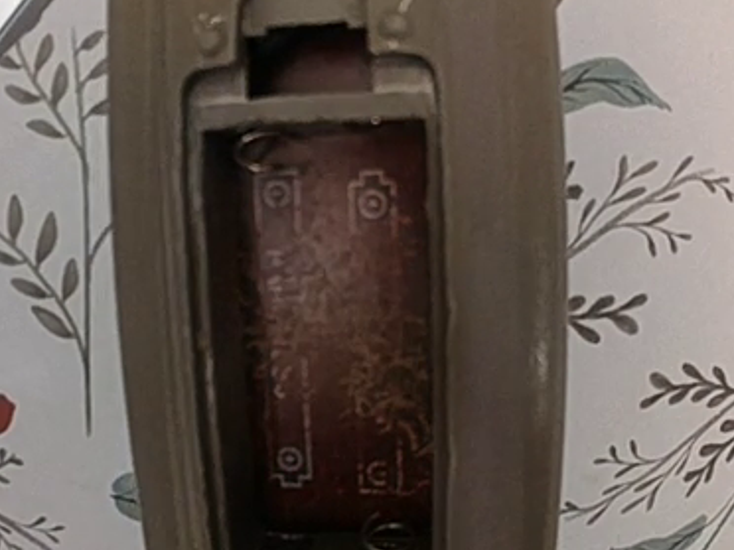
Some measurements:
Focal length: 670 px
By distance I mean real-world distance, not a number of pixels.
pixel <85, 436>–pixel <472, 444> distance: 7.7 cm
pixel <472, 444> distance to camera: 6.3 cm
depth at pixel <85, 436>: 11.1 cm
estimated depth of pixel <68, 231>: 10.4 cm
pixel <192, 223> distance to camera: 6.5 cm
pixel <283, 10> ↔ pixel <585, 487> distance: 11.3 cm
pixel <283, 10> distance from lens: 6.2 cm
